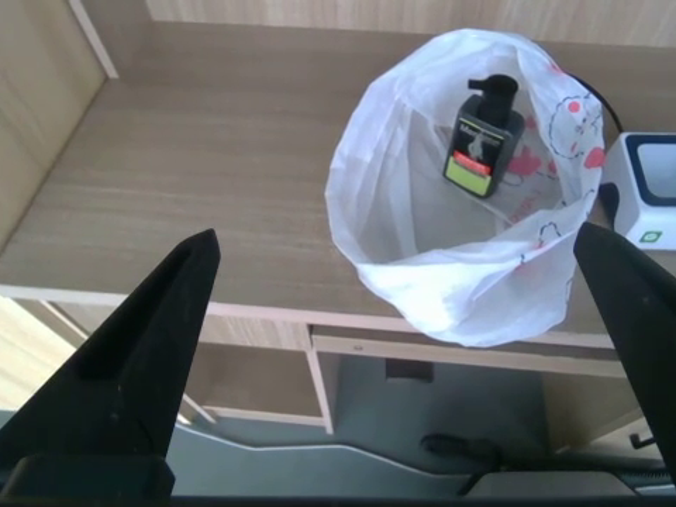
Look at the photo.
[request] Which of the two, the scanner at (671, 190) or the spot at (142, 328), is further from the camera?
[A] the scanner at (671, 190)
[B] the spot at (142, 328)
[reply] A
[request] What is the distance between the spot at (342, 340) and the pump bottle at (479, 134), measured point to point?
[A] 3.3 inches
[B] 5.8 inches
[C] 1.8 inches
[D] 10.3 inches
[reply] D
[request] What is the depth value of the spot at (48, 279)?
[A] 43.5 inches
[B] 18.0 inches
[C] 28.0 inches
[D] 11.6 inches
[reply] B
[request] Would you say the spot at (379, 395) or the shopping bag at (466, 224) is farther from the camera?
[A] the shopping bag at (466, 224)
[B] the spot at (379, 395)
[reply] B
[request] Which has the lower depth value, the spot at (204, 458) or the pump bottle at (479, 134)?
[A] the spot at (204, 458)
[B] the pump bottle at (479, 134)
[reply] B
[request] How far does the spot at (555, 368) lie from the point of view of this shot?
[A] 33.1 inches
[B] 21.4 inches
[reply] B
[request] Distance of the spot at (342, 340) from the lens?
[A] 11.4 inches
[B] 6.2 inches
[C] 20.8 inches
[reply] C
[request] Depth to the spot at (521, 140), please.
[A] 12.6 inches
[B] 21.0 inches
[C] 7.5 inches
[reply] B
